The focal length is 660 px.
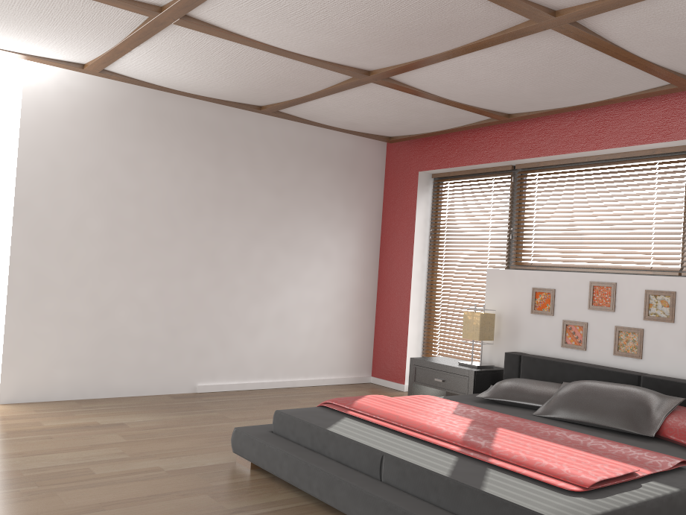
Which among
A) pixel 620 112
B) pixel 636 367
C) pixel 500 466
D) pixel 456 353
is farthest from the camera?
pixel 456 353

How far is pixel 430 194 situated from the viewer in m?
6.43

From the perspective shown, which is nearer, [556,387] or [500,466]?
[500,466]

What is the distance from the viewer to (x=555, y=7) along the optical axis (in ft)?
10.2

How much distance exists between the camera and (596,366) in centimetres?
443

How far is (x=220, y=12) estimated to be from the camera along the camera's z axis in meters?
3.39

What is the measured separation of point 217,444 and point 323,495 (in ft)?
4.03

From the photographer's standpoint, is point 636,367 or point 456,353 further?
point 456,353

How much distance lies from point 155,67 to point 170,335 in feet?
7.09

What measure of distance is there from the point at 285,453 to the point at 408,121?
3.01m

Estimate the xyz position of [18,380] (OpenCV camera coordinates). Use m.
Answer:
(-2.32, 0.88, 4.71)

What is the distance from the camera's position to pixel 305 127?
20.1ft

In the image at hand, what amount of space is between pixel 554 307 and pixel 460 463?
243cm

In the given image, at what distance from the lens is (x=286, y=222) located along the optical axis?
6.04 m

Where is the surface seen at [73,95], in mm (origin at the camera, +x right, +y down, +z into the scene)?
(-1996, -1202, 4896)

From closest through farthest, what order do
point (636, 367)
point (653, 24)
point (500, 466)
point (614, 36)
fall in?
point (500, 466) < point (653, 24) < point (614, 36) < point (636, 367)

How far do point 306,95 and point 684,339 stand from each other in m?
3.04

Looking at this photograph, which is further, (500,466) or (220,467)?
(220,467)

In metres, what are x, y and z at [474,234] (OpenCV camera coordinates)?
(1.19, -0.21, 5.96)

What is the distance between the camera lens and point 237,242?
5738 mm

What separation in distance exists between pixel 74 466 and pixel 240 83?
8.55 ft

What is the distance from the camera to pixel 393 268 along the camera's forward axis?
6523 millimetres

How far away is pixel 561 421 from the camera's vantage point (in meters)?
3.82
